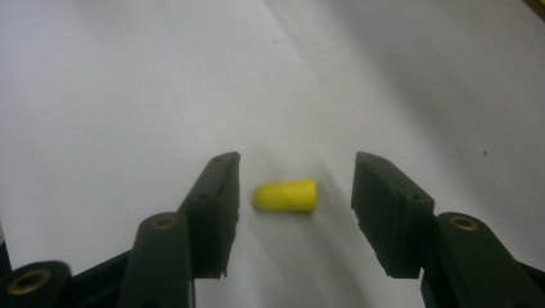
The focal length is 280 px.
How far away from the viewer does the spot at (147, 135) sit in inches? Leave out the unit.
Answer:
5.1
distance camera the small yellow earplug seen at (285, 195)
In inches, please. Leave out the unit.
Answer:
4.3
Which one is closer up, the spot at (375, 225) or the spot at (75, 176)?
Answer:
spot at (375, 225)
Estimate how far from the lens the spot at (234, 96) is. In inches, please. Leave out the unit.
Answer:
5.3
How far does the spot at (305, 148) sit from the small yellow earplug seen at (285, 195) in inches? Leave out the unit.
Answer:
1.1
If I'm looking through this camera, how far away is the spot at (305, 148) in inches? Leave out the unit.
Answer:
5.0
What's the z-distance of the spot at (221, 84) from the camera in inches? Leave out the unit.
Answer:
5.4
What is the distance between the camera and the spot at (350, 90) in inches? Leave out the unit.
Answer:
5.4
